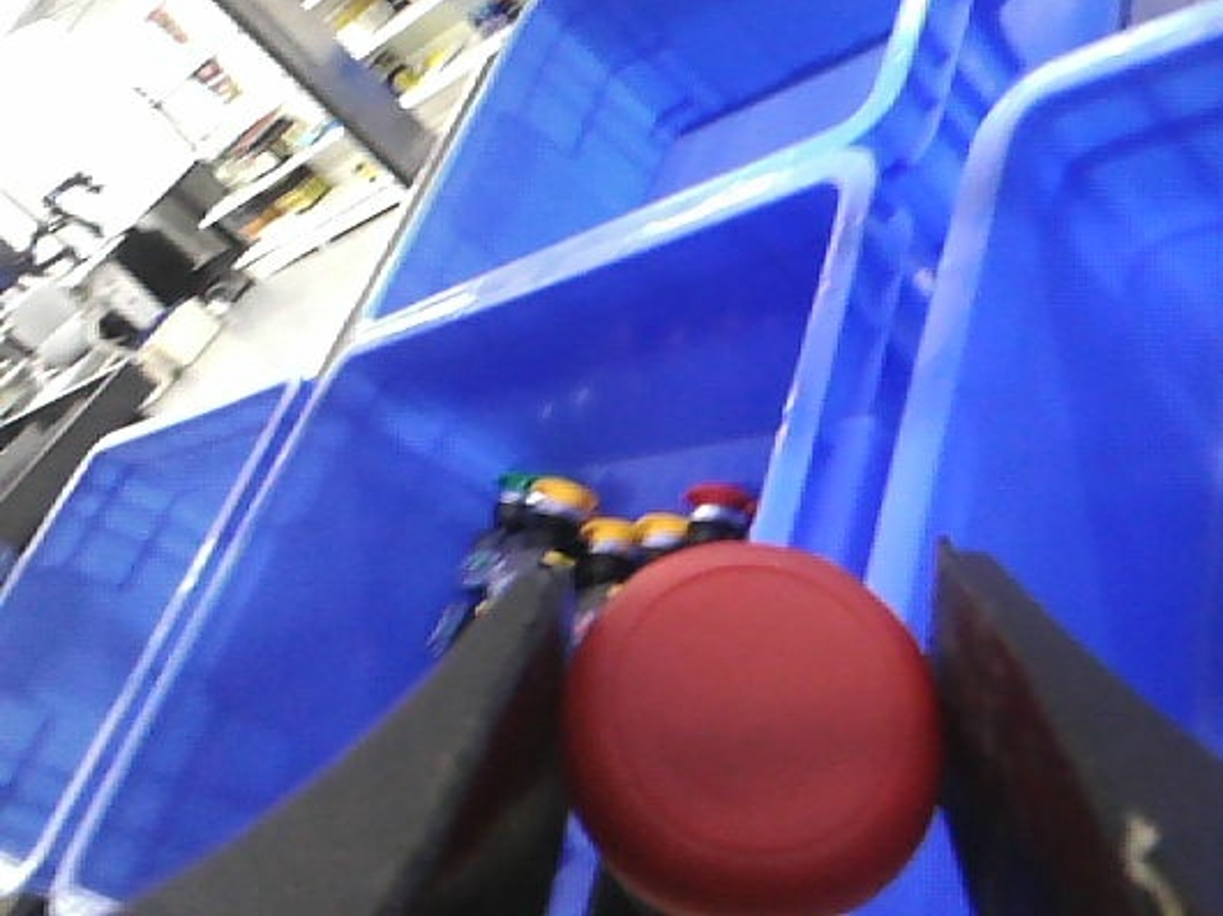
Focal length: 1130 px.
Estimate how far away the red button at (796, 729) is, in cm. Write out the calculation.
Actual size ≈ 3.5 cm
Edges: (564, 729), (938, 729)
Size in the image = 938 − 564 = 374 px
Depth = focal length × actual size / size in the image = 1130 × 3.5 / 374 = 10.6 cm
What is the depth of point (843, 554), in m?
0.350
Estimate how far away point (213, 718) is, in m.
0.603
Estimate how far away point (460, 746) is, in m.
0.080
